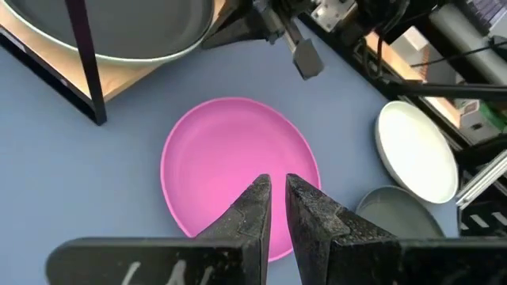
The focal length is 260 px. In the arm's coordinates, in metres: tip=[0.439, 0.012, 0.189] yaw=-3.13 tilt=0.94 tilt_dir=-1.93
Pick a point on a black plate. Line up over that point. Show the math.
Black plate: pixel (143, 28)
Where the gripper would land: (184, 244)
Gap right in the picture ≈ -0.084 m
Gap up in the picture ≈ 0.195 m
Picture right, in the arm's axes = (cos(yaw), sin(yaw)) = (cos(-3.13), sin(-3.13)) = (-1.000, -0.012)
Picture up, in the arm's axes = (-sin(yaw), cos(yaw)) = (0.012, -1.000)
Move = gap right × picture right + gap up × picture up = -0.084 × (-1.000, -0.012) + 0.195 × (0.012, -1.000) = (0.086, -0.194) m
New position = tip + move = (0.439, 0.012) + (0.086, -0.194) = (0.525, -0.182) m
Distance to move = √(0.086² + (-0.194)²) = 0.212 m
Lined up before the move (within 0.02 m)? 0.212 ≥ 0.02, so no
